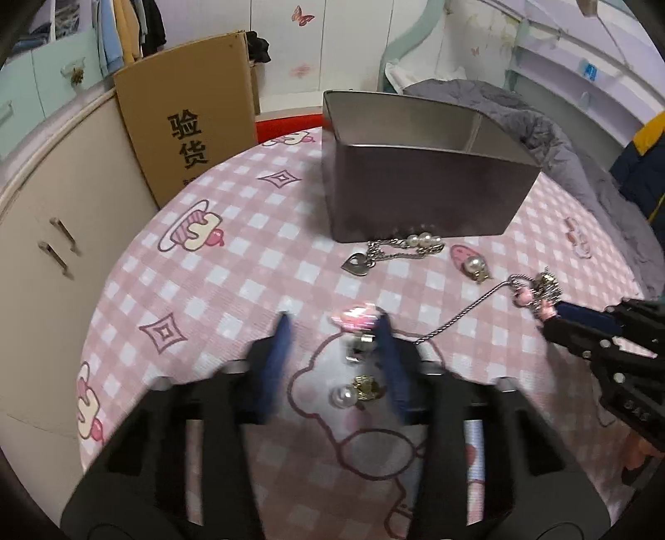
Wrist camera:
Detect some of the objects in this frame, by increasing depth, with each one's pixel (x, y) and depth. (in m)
gray metal box: [393, 165], 0.119 m
pink hair clip: [363, 317], 0.131 m
brown cardboard box: [187, 109], 0.610 m

